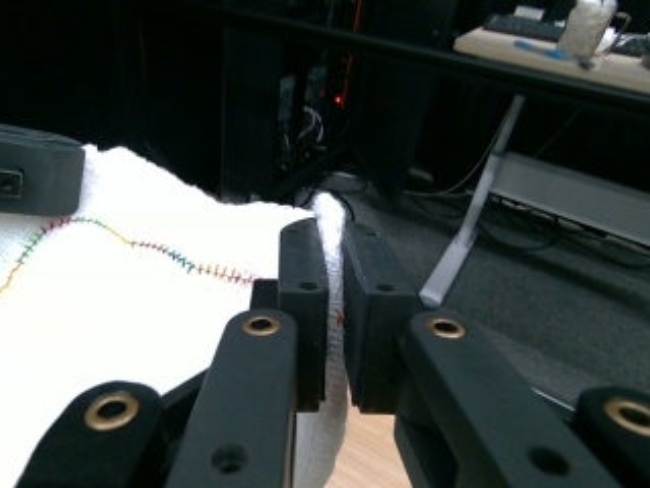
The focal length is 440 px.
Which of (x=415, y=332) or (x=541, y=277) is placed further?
(x=541, y=277)

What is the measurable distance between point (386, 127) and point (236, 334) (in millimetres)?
1619

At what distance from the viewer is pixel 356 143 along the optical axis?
193.6cm

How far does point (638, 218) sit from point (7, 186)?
61.35 inches

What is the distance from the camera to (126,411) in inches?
2.09

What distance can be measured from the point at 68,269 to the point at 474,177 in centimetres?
187.0

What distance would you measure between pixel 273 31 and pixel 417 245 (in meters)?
0.93

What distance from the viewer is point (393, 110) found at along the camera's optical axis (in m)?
1.56

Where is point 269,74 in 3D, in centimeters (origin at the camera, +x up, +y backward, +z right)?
(52.2, -134.6, -17.4)

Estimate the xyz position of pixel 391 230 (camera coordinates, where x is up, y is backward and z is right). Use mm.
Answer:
(51, -1697, 246)

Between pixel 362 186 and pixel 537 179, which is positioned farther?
pixel 362 186

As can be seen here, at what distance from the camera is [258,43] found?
1290mm

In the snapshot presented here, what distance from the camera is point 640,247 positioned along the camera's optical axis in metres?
1.78

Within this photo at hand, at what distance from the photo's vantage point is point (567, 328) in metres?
1.38

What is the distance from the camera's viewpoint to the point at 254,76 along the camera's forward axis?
4.439ft

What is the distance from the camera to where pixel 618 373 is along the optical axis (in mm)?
1265

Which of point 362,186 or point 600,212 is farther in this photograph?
point 362,186

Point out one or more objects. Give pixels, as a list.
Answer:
- towel [96, 326]
